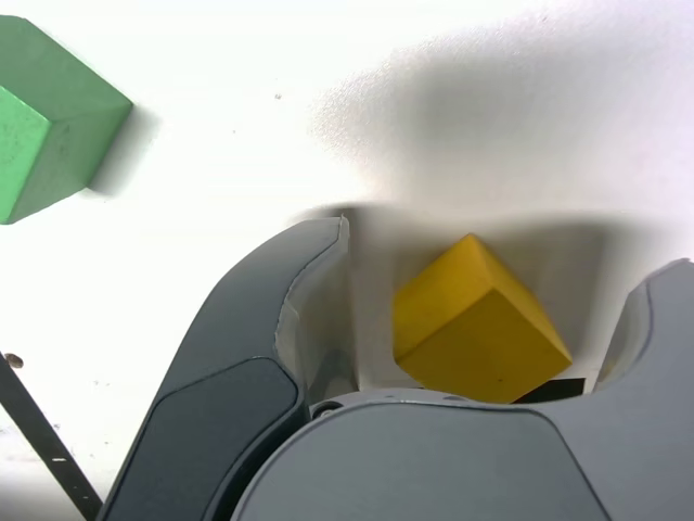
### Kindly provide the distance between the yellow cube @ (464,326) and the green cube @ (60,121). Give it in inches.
4.9

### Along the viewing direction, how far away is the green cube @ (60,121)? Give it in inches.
4.3

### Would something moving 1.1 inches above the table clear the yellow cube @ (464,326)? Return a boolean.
False

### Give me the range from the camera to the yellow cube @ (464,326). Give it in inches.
4.8

